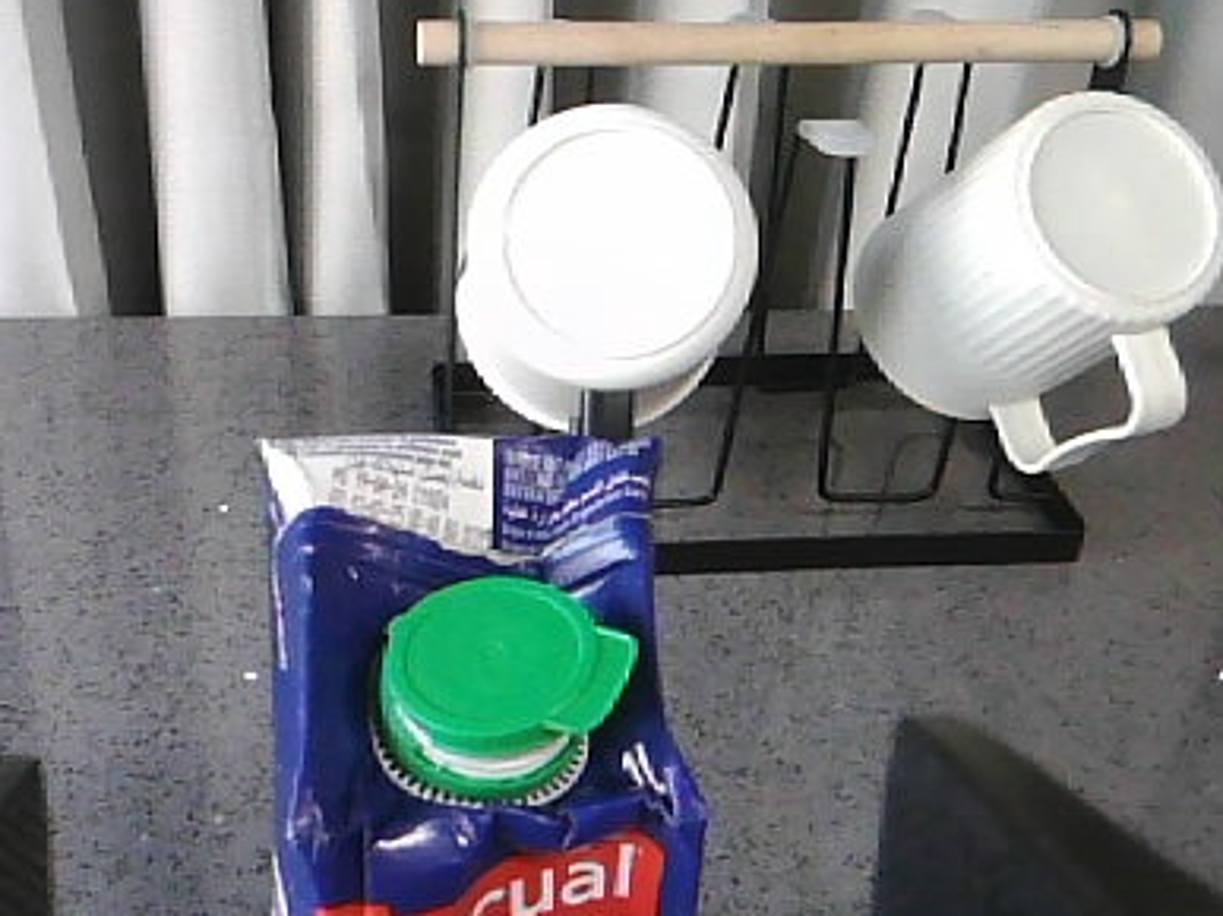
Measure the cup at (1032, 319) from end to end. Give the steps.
Actual span ≈ 11.3 cm
Edges: (923, 403), (1215, 180)
Span in the image = √((1215 - 923)² + (403 - 180)²) = 367 px
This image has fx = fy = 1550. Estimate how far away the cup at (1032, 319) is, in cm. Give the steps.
Distance from the camera = focal length × actual span / span in the image = 1550 × 11.3 / 367 = 47.7 cm
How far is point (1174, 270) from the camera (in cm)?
46.7
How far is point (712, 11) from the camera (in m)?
0.641
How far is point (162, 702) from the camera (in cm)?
47.8
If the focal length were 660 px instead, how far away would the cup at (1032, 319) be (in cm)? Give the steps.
Distance from the camera = focal length × actual span / span in the image = 660 × 11.3 / 367 = 20.3 cm
